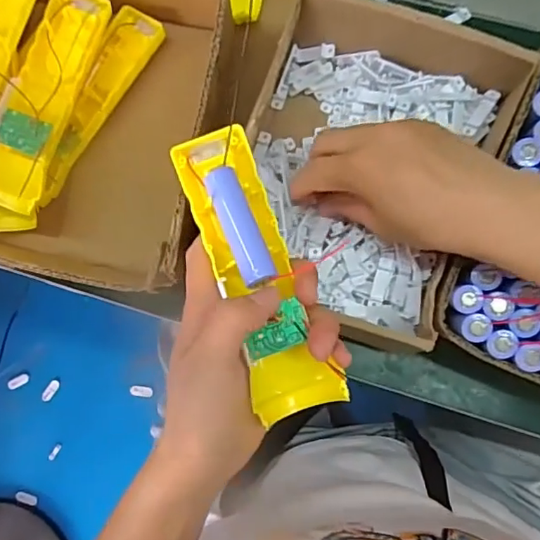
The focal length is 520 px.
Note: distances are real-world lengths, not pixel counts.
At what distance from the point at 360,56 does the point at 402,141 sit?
12.8 cm

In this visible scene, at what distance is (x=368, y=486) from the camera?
406 mm

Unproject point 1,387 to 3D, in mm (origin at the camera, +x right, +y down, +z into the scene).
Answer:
(-593, 261, 1070)

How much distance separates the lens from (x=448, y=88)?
1.348 ft

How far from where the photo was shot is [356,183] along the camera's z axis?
33.6 centimetres

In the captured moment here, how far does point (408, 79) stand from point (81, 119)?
9.77 inches

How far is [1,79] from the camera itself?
1.166 feet

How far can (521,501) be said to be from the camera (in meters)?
0.525

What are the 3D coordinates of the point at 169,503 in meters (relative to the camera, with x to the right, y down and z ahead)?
(-0.055, 0.127, 0.266)

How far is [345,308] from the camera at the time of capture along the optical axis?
38.1 centimetres

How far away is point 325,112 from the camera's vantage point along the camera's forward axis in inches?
17.17

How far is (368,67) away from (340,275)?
16.0 centimetres

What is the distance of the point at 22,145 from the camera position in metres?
0.366

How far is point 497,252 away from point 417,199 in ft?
0.177

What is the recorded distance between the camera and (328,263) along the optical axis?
0.389 m

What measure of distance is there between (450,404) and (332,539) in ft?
0.577

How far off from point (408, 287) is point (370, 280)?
0.091 feet

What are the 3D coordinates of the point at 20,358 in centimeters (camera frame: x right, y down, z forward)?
(-55.7, 20.0, 109.3)
